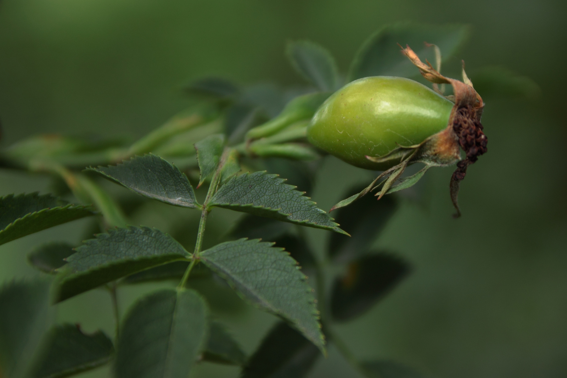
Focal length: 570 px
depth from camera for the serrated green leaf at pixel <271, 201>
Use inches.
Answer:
2.8 inches
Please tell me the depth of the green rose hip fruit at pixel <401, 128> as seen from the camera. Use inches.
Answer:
2.9 inches
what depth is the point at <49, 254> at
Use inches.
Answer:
3.1 inches
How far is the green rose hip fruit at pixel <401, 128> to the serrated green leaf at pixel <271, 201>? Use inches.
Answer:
0.7 inches
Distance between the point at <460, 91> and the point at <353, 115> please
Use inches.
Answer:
0.6 inches
